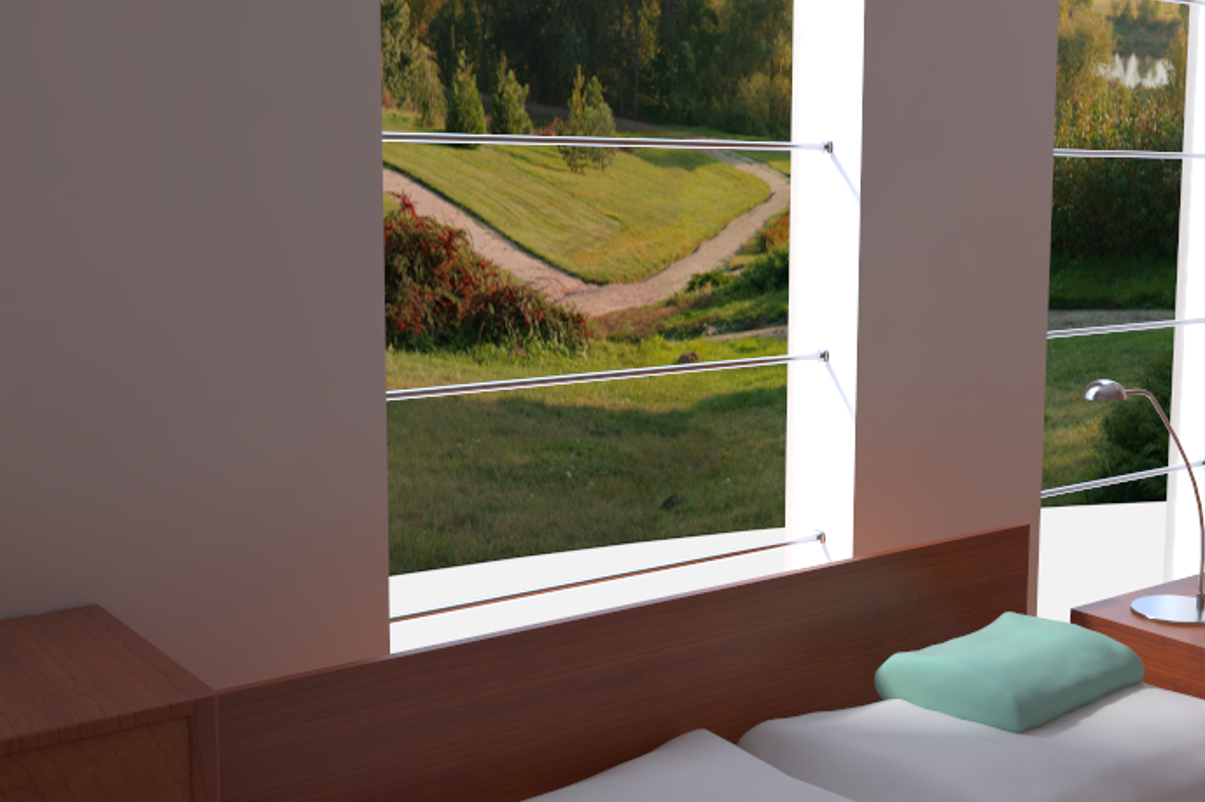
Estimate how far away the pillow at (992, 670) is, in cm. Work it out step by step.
Opposite edges: (874, 681), (1142, 665)
Real size ≈ 40.6 cm
Apparent size = √((1142 − 874)² + (681 − 665)²) = 268 px
Focal length ≈ 1550 px
Distance = focal length × real size ÷ apparent size = 1550 × 40.6 ÷ 268 = 234.8 cm
